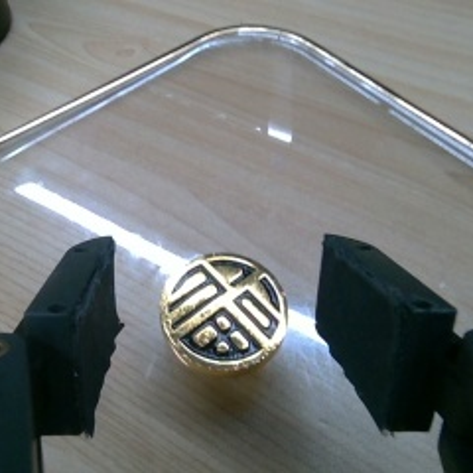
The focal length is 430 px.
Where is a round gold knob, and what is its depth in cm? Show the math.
Pixel: (223, 298)
Edges: (162, 314), (286, 314)
Apparent size = 286 - 162 = 124 px
Real size ~ 3.1 cm
Depth = focal length * real size / apparent size = 430 * 3.1 / 124 = 10.8 cm
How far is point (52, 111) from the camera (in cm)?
19.4
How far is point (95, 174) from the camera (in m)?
0.173
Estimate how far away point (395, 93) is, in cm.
19.1
